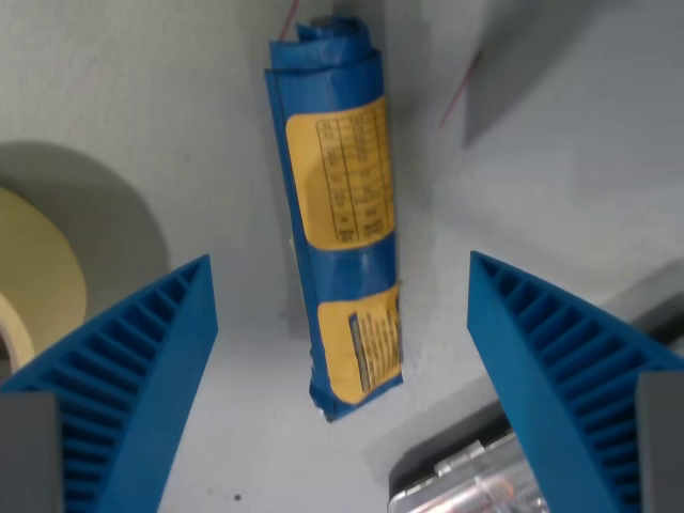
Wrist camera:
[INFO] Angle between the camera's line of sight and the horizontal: 64 deg
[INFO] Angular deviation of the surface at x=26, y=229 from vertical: 1 deg
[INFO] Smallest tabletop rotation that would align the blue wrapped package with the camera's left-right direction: 84 deg
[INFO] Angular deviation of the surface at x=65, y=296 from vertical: 1 deg
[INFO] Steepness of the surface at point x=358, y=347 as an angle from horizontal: 9 deg
